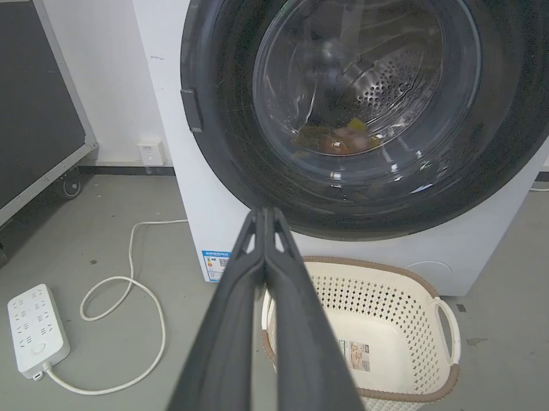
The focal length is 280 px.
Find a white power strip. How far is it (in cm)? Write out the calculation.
Position in the image: (38, 330)
Edge pixels: (13, 340), (62, 324)
Apparent size = sqrt((62 - 13)**2 + (340 - 324)**2) = 52 px
Actual size ~ 11.1 cm
Depth = focal length * actual size / apparent size = 280 * 11.1 / 52 = 59.8 cm
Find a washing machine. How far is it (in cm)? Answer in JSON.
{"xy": [365, 113], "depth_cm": 45.1}
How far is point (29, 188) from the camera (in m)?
0.874
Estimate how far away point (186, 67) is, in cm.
38.0
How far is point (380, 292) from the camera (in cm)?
59.0
